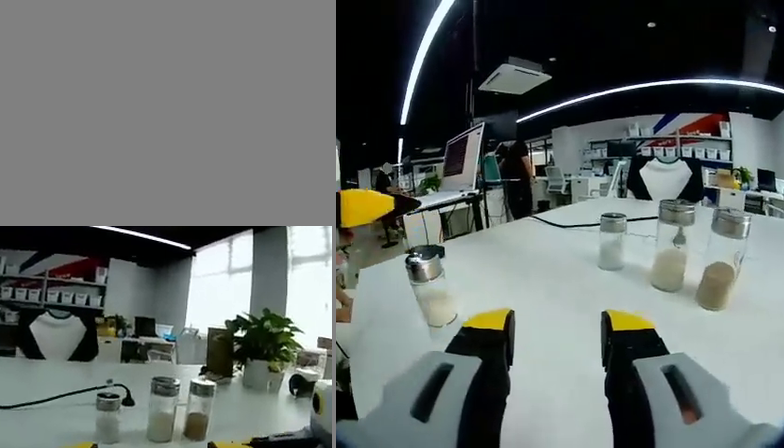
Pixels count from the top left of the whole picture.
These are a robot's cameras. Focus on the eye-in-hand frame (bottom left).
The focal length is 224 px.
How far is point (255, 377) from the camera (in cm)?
92.2
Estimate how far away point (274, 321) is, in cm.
89.9
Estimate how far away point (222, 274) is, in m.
3.576
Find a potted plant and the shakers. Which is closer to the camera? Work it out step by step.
Potted plant: pixel (264, 343), depth ≈ 90.1 cm
Shakers: pixel (162, 410), depth ≈ 40.3 cm
Depths: 40.3 < 90.1
Answer: shakers
